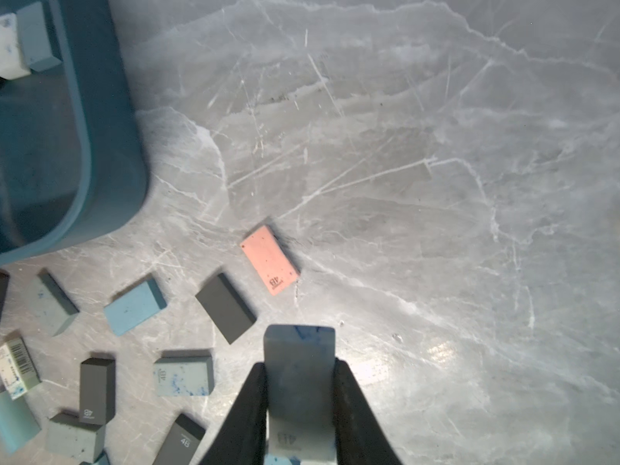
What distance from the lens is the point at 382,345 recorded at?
0.642ft

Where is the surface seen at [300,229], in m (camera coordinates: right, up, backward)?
(-0.008, 0.003, -0.199)

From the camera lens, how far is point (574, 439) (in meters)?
0.19

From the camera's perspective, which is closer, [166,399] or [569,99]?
[569,99]

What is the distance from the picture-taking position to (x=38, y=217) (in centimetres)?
21.4

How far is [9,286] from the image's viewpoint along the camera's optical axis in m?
0.22

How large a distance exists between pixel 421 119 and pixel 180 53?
19.6 cm

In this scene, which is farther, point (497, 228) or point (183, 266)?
point (183, 266)

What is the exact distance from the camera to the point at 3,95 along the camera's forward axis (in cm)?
21.5

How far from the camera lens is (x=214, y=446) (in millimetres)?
61

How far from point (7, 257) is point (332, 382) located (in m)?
0.20

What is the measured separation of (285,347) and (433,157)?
0.17 m

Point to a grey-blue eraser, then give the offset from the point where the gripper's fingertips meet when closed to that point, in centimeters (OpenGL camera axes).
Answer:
[300, 382], offset (0.0, 0.2, 0.8)

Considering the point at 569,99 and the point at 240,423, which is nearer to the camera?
the point at 240,423

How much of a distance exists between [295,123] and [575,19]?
0.659ft

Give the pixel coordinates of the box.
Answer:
(99, 169)

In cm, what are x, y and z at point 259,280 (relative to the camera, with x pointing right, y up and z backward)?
(-4.0, -3.5, -20.3)

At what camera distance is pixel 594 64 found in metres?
0.18

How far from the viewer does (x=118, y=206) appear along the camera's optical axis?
0.18 meters
